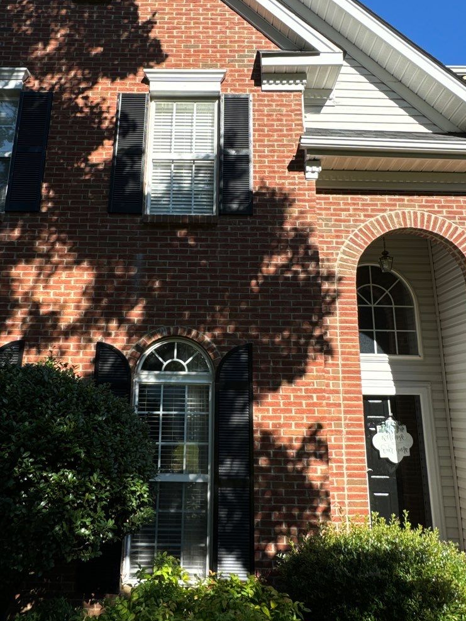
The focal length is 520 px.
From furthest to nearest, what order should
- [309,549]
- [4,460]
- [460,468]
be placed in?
[460,468]
[309,549]
[4,460]

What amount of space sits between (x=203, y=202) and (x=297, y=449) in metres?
3.55

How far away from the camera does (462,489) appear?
812cm

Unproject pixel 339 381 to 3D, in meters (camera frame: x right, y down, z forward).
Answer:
(1.36, 0.88, 6.89)

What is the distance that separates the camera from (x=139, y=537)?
666 cm

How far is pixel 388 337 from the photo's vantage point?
8786 millimetres

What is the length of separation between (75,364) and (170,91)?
4141 mm

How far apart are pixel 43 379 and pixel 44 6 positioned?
589cm

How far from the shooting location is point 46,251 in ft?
22.8

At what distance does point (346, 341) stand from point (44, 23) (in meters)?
6.48

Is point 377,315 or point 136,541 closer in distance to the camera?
point 136,541

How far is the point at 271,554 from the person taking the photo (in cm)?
638

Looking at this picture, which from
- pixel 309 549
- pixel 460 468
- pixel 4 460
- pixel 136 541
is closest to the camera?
pixel 4 460

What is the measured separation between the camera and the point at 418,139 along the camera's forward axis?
7.42 m

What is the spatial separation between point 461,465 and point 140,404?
16.0ft

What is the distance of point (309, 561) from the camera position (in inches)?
213

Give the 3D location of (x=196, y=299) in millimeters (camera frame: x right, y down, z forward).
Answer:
(-493, -169, 6919)

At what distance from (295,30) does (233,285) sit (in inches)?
155

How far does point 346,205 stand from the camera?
24.9ft

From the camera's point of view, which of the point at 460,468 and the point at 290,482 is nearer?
the point at 290,482

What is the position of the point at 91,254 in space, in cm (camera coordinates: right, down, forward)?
(-192, -77, 696)

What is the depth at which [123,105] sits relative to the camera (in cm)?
736

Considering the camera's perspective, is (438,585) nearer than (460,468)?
Yes
